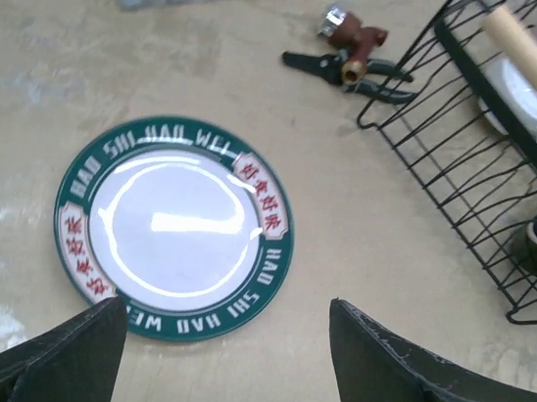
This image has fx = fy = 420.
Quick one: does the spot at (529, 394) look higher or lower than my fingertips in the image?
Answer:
lower
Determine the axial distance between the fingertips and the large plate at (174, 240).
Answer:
16.2cm
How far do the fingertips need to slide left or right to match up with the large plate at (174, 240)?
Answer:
5.5cm left
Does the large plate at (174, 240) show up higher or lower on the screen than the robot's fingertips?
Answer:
higher
